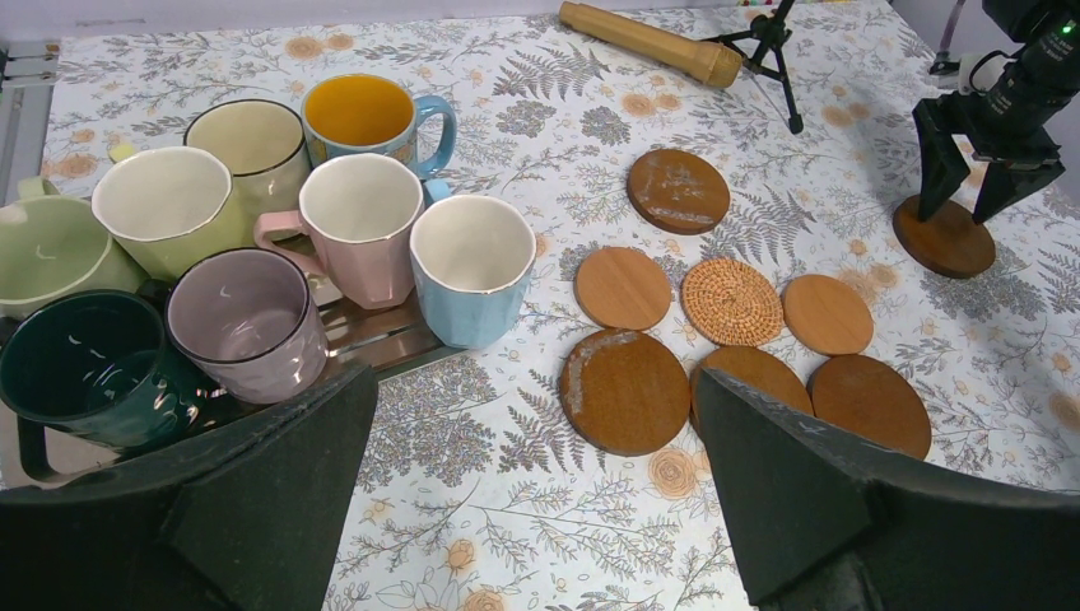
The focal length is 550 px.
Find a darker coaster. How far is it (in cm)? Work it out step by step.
Pixel: (946, 242)
Edges: (904, 201), (981, 272)
Span in the image = sqrt((981 - 904)^2 + (272 - 201)^2) = 105 px
Physical span: about 10.7 cm
Distance from the camera = focal length * physical span / span in the image = 550 * 10.7 / 105 = 56.0 cm
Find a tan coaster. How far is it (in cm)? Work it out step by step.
Pixel: (624, 388)
Edges: (577, 344), (671, 439)
Span in the image = sqrt((671 - 577)^2 + (439 - 344)^2) = 134 px
Physical span: about 10.8 cm
Distance from the camera = focal length * physical span / span in the image = 550 * 10.8 / 134 = 44.3 cm
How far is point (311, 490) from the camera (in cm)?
10.8
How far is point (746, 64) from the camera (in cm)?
69.9
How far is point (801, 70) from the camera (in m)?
0.726
